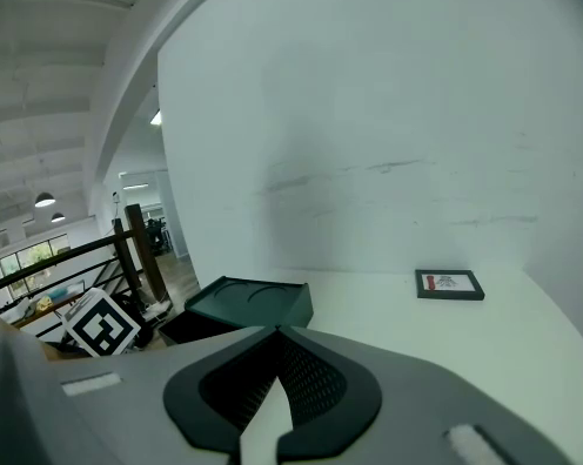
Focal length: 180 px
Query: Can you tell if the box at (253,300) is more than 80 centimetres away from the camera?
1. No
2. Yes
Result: 1.
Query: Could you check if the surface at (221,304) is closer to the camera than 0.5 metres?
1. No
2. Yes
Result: 2.
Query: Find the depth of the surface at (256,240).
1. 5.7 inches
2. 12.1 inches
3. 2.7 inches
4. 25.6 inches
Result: 4.
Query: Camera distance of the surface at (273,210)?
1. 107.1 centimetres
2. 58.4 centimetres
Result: 2.
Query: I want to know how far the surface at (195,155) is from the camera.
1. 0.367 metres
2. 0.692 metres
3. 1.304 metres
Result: 2.
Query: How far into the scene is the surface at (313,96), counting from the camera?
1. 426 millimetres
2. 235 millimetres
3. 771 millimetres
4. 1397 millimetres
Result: 1.
